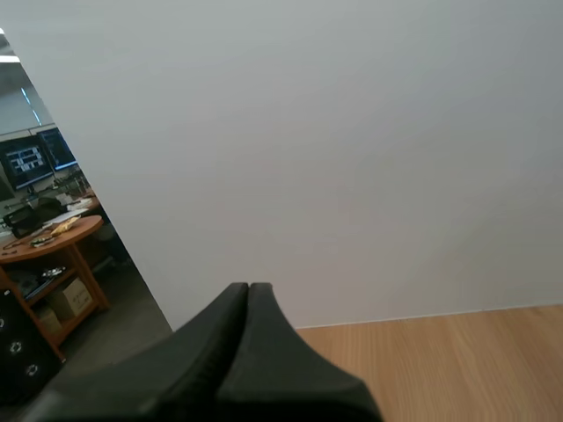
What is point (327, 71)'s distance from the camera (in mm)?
442

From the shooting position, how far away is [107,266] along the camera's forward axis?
303.0 centimetres

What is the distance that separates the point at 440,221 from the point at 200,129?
38.6cm

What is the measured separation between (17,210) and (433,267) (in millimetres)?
2644

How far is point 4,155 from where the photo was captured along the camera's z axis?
2.66 m

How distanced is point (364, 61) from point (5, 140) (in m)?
3.29

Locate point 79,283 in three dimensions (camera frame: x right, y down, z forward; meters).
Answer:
(-1.415, 0.499, 2.306)

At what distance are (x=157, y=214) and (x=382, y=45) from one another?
437 mm

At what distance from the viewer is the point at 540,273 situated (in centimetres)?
52.3

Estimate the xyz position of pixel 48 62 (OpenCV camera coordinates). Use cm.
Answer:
(-35.3, -21.8, 50.0)

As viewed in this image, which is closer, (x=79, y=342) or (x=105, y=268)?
(x=79, y=342)

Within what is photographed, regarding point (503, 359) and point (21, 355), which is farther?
point (21, 355)

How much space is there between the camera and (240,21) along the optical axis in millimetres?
431

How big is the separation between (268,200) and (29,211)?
2474 millimetres

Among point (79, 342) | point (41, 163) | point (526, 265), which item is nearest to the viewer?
point (526, 265)

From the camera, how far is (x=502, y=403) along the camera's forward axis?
0.42 meters

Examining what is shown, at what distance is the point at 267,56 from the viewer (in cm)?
44.5

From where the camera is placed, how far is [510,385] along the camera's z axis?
0.44 m

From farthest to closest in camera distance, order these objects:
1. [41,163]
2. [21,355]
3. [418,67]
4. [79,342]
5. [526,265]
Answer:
[41,163], [79,342], [21,355], [526,265], [418,67]

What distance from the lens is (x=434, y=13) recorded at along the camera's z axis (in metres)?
0.40

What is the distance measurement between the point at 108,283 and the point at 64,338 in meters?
0.67

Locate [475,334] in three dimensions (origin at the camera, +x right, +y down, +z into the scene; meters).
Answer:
(0.293, 0.195, 0.530)

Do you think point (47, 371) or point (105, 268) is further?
point (105, 268)
